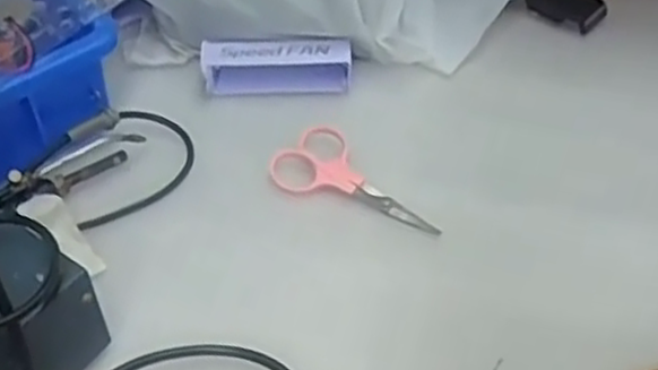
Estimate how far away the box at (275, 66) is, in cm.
56.3
